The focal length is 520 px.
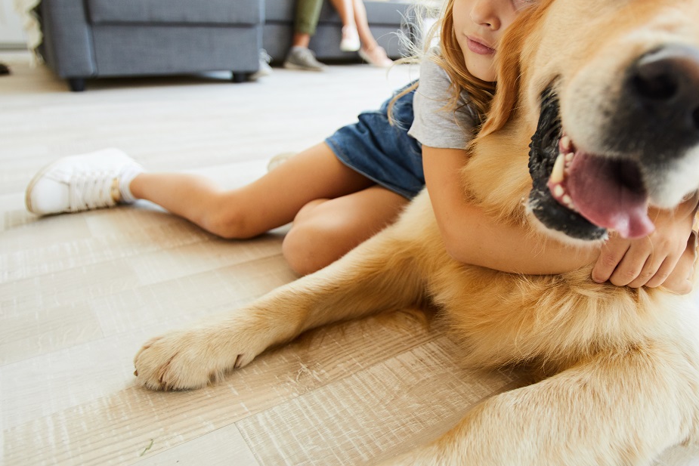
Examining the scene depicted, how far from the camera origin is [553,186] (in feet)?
2.67

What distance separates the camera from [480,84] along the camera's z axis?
1.23 meters

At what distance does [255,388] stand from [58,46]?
12.9ft

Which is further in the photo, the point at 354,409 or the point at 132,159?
the point at 132,159

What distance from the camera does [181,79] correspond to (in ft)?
16.8

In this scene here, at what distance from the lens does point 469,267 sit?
1162 millimetres

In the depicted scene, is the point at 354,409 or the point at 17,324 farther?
the point at 17,324

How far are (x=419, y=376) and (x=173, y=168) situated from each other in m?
1.73

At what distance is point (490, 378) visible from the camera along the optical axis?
1.10 m

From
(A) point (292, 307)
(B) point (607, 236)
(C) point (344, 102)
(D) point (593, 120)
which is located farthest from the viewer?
(C) point (344, 102)

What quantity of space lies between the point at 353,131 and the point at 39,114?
2.53 metres

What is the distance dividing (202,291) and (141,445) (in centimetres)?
52

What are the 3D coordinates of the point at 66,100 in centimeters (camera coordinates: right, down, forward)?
(-192, -94, 394)

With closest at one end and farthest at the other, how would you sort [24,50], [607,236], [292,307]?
[607,236]
[292,307]
[24,50]

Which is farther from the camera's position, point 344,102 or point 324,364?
point 344,102

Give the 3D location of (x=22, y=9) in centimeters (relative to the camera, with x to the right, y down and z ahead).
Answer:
(-240, -169, 427)

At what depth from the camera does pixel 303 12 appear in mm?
5597

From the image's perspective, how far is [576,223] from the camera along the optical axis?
80 cm

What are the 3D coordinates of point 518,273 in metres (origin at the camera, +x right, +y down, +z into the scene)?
(0.36, 0.08, 1.07)

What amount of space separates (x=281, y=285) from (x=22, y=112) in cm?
288

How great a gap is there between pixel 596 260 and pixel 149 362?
0.89m

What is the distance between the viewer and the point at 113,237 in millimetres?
1756

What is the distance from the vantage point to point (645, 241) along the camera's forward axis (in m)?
0.93
